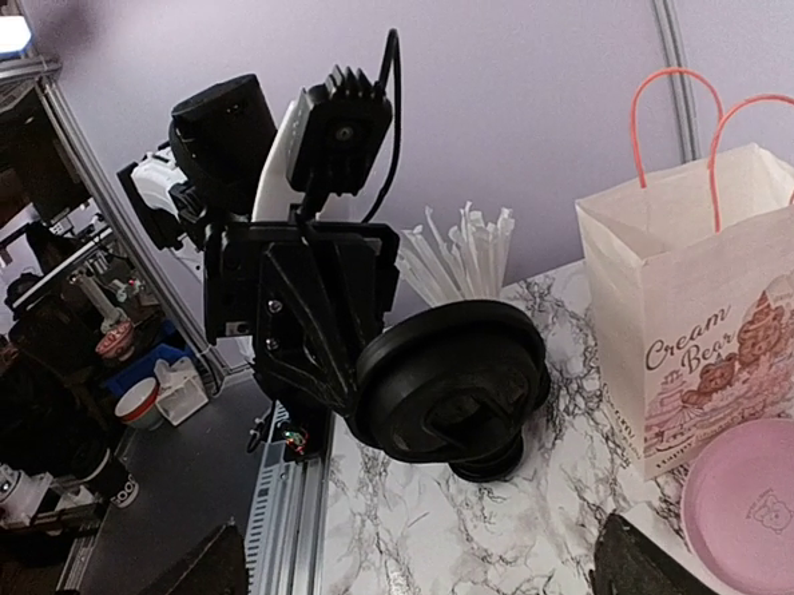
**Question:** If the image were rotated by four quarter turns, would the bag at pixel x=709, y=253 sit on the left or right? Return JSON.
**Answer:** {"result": "right"}

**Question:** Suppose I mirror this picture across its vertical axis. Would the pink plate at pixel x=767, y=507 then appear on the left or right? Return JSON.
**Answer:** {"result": "left"}

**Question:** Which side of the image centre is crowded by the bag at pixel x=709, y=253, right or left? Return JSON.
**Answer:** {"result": "right"}

